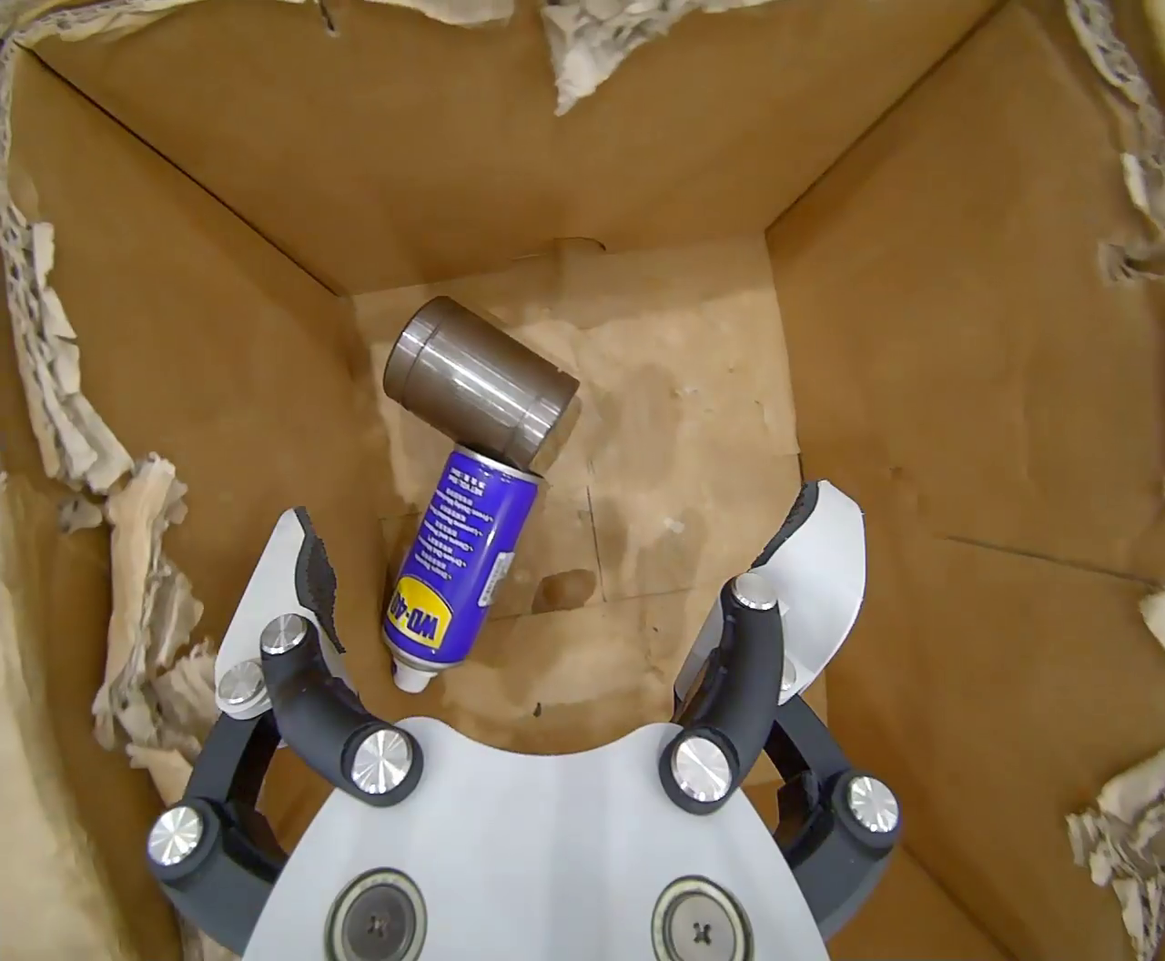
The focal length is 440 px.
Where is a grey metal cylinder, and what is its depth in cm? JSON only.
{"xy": [479, 377], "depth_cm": 16.9}
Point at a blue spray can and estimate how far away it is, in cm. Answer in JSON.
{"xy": [460, 564], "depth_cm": 17.9}
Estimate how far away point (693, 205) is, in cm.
17.5
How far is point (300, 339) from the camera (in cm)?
17.7
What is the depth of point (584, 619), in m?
0.23
